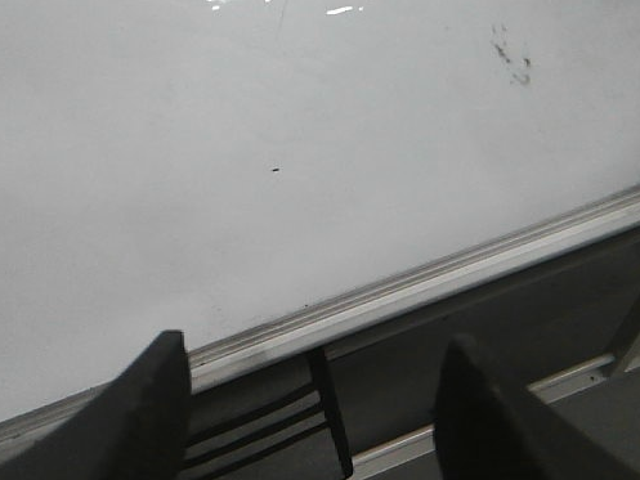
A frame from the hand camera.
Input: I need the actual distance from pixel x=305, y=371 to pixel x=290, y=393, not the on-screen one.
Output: 2.4 cm.
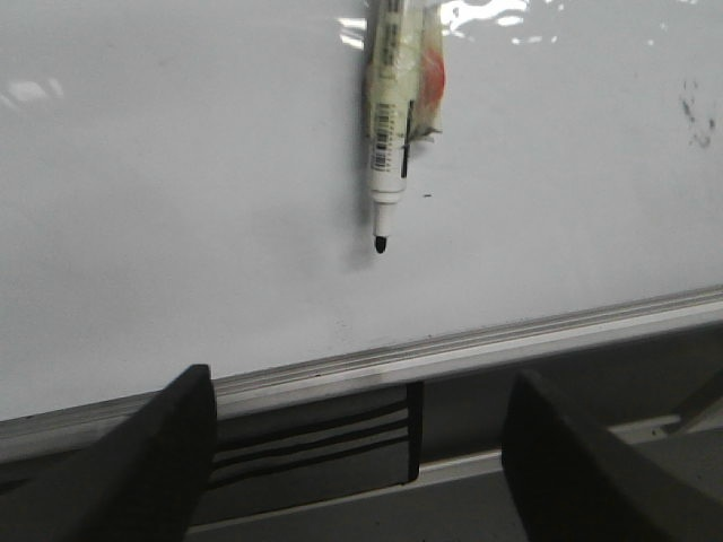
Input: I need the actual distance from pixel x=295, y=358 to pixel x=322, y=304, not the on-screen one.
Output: 2.9 cm.
